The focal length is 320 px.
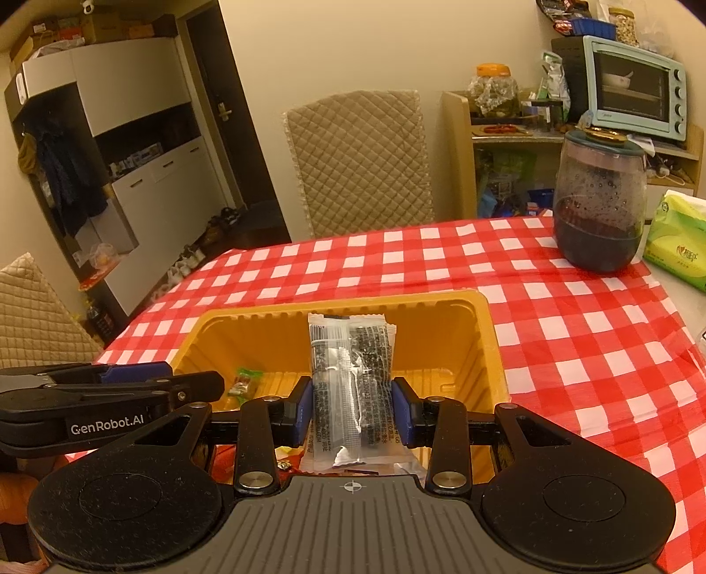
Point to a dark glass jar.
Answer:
[600,199]

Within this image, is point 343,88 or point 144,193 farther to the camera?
point 144,193

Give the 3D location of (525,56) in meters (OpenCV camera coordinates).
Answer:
(0.613, -0.879, 0.795)

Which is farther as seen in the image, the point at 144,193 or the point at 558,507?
the point at 144,193

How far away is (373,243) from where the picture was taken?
0.48m

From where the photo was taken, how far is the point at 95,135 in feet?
4.65

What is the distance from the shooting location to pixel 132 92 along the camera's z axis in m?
1.63

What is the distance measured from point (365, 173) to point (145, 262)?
5.880 feet

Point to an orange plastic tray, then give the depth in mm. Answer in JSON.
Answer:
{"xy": [486, 349], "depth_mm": 206}

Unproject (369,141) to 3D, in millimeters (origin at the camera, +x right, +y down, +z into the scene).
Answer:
(52, -502, 922)

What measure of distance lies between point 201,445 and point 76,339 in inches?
40.12

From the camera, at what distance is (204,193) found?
259.7 cm

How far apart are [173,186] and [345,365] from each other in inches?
105.38

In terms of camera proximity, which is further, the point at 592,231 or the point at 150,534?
the point at 592,231

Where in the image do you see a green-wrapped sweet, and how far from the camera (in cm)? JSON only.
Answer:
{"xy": [245, 382], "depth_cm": 29.9}

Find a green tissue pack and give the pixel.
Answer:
(680, 239)

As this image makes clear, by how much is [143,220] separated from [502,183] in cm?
219.9

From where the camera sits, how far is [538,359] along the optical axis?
259mm

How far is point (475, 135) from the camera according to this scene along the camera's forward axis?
72.9cm

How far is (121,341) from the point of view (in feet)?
1.41

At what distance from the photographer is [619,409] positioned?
194 millimetres
